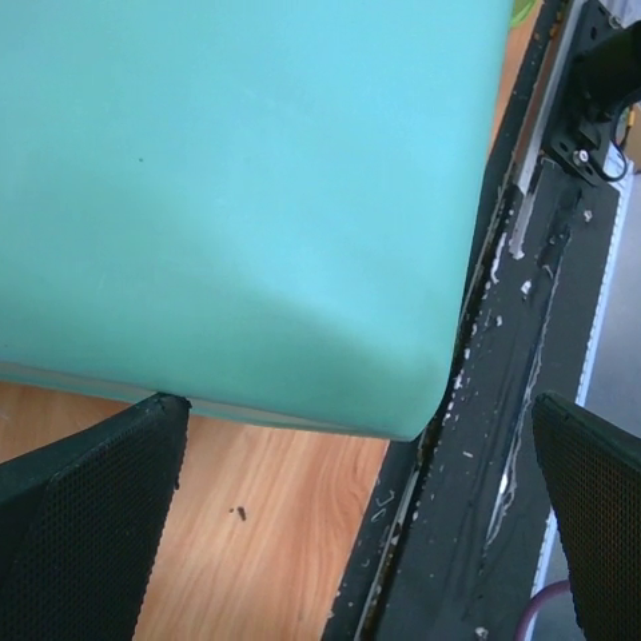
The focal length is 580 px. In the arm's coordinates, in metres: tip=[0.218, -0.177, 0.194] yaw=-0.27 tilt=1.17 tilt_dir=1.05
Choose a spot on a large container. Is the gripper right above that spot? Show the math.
Large container: at (147, 199)
Going straight down, the gripper lands at: (356, 398)
Offset right in the picture ≈ -0.056 m
Offset up in the picture ≈ 0.042 m
Picture right, in the arm's axes = (cos(yaw), sin(yaw)) = (cos(-0.27), sin(-0.27)) = (0.964, -0.267)
Picture up, in the arm's axes = (-sin(yaw), cos(yaw)) = (0.267, 0.964)
Move = offset right × picture right + offset up × picture up = -0.056 × (0.964, -0.267) + 0.042 × (0.267, 0.964) = (-0.043, 0.055) m
Goal = tip + move = (0.218, -0.177) + (-0.043, 0.055) = (0.175, -0.122) m
Distance to move = √((-0.043)² + 0.055²) = 0.070 m
Lined up (within 0.02 m)? 0.070 ≥ 0.02, so no
